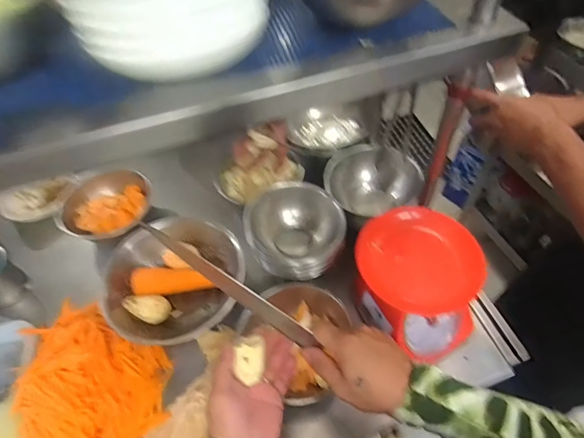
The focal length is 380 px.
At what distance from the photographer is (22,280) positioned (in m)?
0.70

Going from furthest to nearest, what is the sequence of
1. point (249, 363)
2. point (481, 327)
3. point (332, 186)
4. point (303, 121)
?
point (303, 121), point (332, 186), point (481, 327), point (249, 363)

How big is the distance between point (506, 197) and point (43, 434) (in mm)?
1416

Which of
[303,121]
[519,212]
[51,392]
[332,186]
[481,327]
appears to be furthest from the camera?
[519,212]

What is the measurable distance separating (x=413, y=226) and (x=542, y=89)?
854 mm

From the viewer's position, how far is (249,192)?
770 millimetres

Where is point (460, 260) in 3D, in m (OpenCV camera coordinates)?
(0.231, 0.057, 0.505)

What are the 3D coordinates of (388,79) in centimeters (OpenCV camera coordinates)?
(16.0, -22.9, 61.1)

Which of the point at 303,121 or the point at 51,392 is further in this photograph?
the point at 303,121

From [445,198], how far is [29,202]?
5.051ft

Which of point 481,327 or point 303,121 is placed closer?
point 481,327

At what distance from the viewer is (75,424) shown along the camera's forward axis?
1.716ft

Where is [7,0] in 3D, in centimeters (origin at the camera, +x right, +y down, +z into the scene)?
(-26.0, -20.0, 35.6)

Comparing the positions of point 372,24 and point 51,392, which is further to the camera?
point 51,392

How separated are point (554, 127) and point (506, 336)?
330 millimetres

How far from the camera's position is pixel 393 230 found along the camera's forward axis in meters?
0.53

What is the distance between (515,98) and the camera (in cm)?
51.5

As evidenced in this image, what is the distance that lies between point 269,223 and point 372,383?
1.045 ft

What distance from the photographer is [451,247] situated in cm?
51.1

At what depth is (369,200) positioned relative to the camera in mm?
718

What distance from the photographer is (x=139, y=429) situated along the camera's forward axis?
21.62 inches

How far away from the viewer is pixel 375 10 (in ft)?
1.14

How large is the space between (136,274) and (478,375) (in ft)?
1.89
